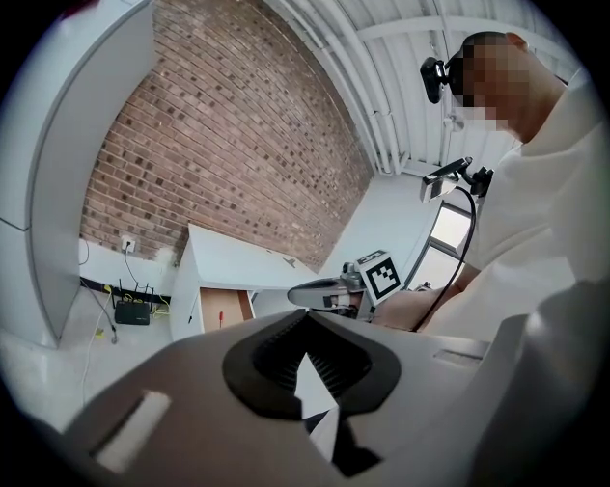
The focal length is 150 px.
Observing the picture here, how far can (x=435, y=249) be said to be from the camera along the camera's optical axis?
181.9cm

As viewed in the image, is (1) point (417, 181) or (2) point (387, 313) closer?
(2) point (387, 313)

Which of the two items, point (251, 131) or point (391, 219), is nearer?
point (251, 131)

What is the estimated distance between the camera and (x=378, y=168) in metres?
2.059

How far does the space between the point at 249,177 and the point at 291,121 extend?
0.634m

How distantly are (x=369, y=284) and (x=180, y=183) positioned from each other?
1157mm

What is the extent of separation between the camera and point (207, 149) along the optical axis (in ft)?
2.484

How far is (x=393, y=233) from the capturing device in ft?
6.644

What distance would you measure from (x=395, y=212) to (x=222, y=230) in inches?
93.20

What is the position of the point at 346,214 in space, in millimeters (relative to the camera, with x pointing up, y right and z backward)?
(470, 664, -2267)

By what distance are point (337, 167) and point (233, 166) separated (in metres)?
1.242

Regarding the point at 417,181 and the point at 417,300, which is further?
the point at 417,181

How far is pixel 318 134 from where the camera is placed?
1266 millimetres

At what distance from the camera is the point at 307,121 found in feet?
3.651

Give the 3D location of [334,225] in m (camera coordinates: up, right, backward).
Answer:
(0.280, 0.449, -2.167)

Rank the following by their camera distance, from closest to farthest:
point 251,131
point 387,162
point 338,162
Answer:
point 251,131 < point 338,162 < point 387,162

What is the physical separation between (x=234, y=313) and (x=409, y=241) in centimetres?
229.9

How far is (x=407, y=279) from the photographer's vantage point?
188.6cm

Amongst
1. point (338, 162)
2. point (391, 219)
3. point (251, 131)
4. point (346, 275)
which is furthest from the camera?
point (391, 219)

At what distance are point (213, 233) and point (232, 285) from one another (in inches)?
22.35

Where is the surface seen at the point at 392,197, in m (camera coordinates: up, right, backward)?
(0.775, 1.465, -2.148)

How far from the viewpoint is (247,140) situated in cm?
89.7

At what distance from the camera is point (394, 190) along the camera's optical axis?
7.049 feet
